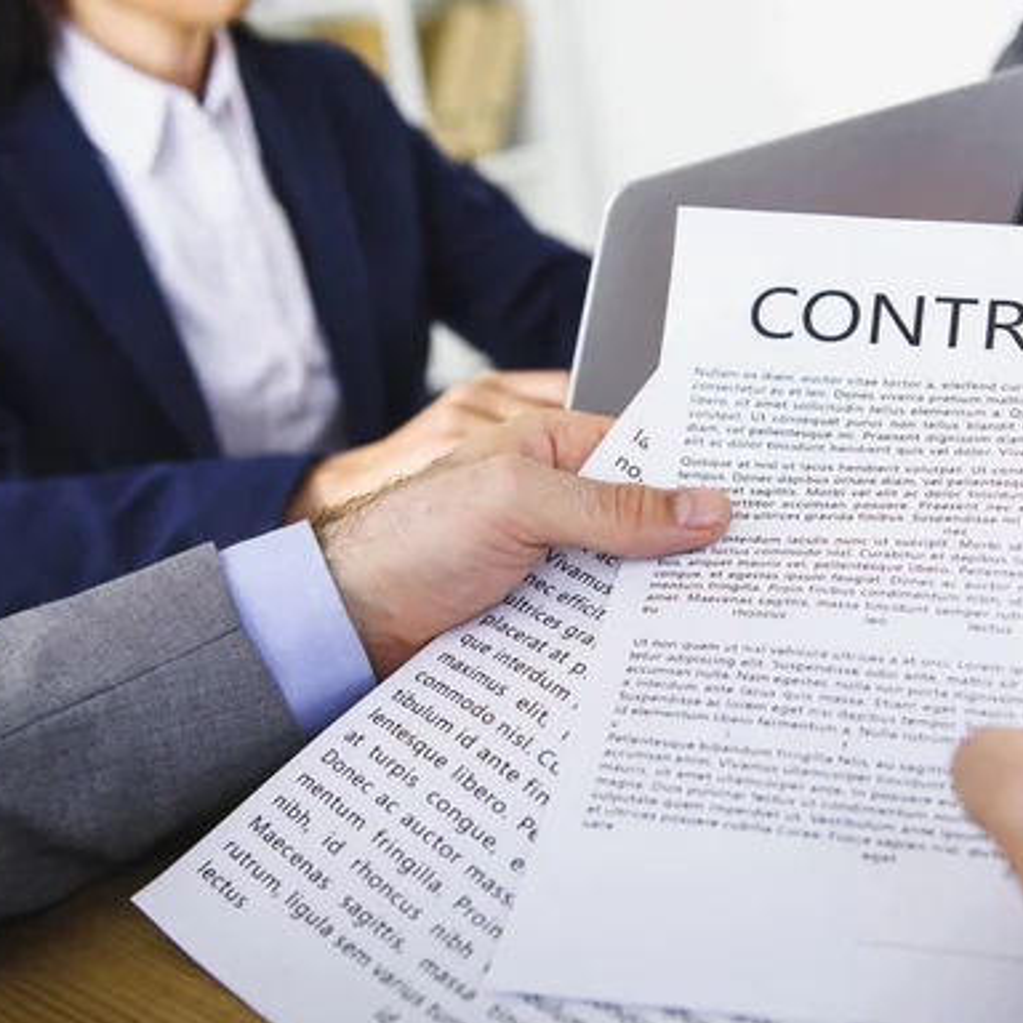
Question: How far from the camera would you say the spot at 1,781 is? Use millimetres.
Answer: 591 mm

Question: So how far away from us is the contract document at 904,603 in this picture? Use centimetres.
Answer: 58.3 cm

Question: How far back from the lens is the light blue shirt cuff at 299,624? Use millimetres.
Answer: 642 mm

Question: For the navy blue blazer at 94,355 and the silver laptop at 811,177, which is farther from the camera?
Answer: the navy blue blazer

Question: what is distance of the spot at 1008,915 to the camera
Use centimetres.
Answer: 52.9 cm

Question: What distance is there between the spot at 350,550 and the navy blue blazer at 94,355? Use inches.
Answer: 21.8 in

